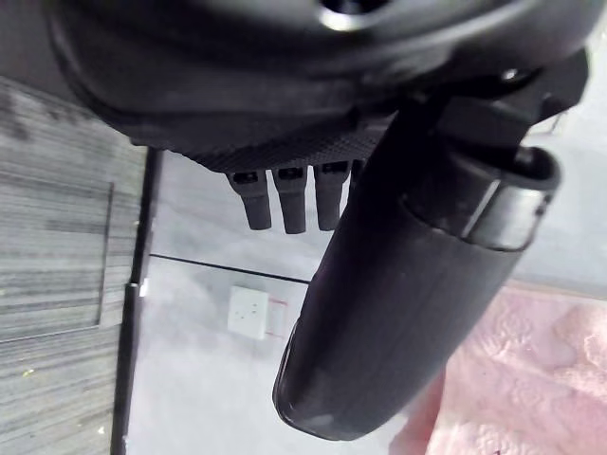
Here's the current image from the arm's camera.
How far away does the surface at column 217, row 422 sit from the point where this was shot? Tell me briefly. Maybe 57.6 cm.
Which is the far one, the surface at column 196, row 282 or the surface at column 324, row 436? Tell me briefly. The surface at column 196, row 282 is more distant.
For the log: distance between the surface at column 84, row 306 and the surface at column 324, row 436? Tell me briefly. 78.7 cm
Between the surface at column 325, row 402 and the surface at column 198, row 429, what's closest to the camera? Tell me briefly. The surface at column 325, row 402 is closer.
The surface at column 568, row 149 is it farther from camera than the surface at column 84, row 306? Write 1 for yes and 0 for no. 0
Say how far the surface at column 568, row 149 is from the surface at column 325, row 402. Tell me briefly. Roughly 41.8 cm in a straight line.
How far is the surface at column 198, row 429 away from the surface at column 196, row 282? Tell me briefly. Somewhere around 30.3 cm.
